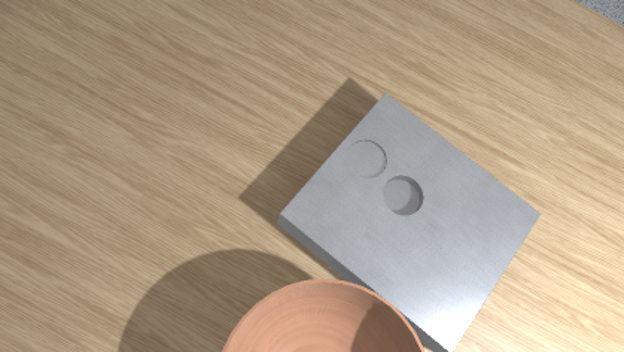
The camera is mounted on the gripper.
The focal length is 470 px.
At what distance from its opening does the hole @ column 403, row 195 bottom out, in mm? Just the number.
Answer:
13
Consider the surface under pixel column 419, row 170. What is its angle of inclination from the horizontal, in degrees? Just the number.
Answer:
1
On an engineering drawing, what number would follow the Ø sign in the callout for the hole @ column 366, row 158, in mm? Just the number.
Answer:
44
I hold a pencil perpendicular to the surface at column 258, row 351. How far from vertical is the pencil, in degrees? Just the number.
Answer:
44
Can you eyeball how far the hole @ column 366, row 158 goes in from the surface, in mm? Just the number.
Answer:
4
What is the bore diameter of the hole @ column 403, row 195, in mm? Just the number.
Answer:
44
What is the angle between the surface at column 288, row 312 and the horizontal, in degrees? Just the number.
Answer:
53
